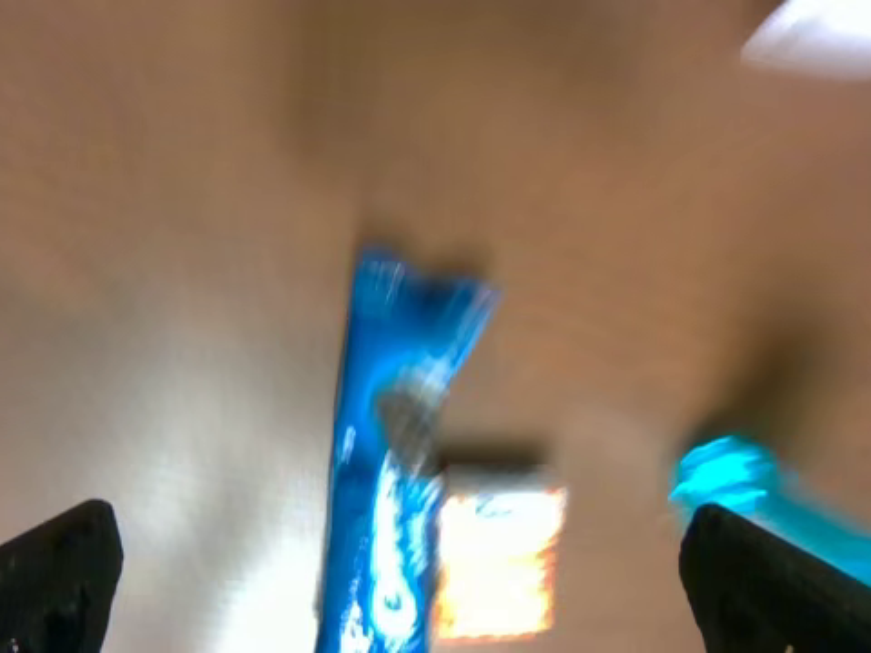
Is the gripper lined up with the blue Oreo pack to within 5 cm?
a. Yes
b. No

a. Yes

